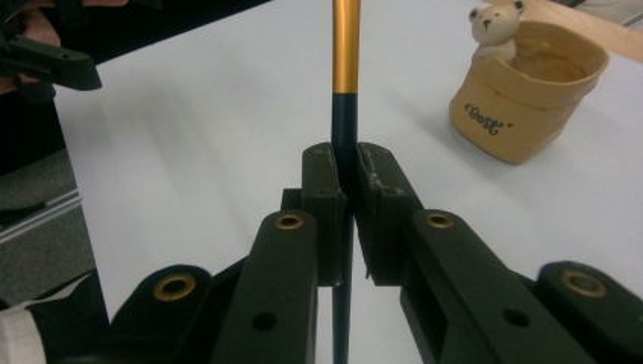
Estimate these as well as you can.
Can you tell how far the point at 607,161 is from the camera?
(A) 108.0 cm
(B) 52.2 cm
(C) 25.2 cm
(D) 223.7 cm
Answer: (C)
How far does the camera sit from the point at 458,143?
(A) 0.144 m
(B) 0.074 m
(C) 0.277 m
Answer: (C)
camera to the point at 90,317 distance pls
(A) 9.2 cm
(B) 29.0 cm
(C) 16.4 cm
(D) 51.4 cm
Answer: (B)
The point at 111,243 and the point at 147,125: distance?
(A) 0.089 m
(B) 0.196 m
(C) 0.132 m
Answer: (C)
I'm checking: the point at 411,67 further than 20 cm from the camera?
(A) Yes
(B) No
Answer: (A)
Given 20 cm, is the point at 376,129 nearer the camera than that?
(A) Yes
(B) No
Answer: (B)
